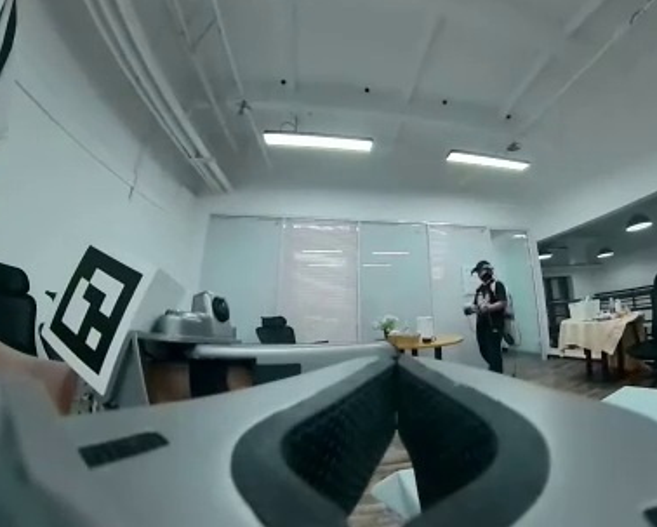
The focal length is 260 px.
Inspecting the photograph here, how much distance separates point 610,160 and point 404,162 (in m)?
3.237

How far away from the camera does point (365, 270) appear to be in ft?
12.334

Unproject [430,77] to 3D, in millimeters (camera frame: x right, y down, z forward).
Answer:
(1142, -2275, 2551)

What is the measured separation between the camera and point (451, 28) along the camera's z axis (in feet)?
6.069

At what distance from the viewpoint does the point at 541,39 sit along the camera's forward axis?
5.203 ft

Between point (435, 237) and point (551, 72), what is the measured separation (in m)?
2.893

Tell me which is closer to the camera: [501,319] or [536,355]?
[501,319]

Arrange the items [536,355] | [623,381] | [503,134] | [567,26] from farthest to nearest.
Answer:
[536,355] > [503,134] > [623,381] > [567,26]

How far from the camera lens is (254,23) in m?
2.114

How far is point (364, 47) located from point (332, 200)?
2161mm

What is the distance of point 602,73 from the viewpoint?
159.2 centimetres

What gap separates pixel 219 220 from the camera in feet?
12.700

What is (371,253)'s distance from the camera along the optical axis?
380.4 cm

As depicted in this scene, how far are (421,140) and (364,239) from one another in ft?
5.936

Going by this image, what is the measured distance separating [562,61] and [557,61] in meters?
0.068

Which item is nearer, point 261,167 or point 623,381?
point 623,381

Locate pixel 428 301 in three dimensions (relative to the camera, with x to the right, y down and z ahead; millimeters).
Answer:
(1446, 593, 3675)

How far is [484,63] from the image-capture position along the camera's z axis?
7.071 ft

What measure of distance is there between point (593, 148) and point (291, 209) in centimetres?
467.9

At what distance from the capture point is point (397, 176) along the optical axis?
402.1 centimetres

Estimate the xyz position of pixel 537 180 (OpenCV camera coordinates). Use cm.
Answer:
(377.5, -149.0, 363.9)

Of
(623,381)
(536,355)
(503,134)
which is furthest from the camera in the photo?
(536,355)

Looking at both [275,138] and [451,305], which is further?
[451,305]
